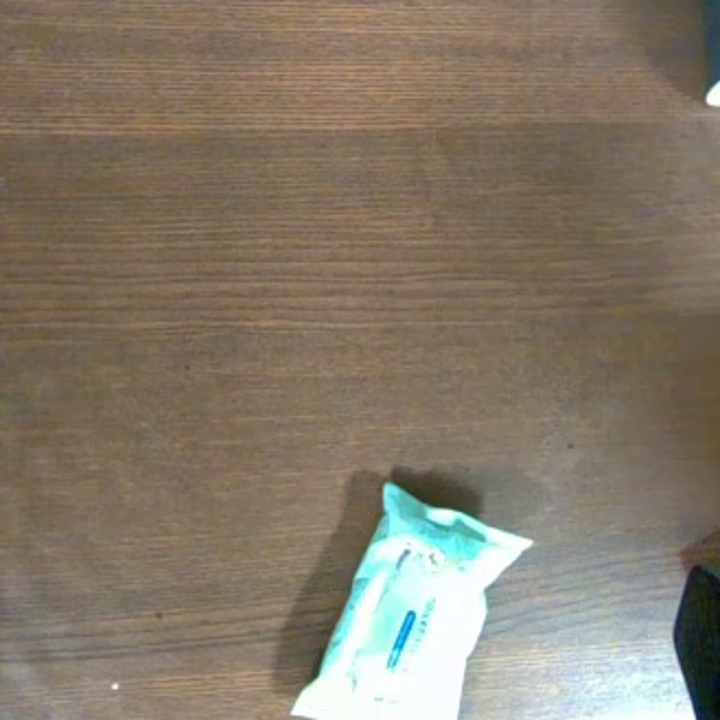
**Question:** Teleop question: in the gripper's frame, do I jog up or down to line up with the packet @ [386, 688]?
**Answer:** down

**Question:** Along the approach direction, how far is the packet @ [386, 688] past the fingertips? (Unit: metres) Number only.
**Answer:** 0.170

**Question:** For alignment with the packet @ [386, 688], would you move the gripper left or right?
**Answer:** right

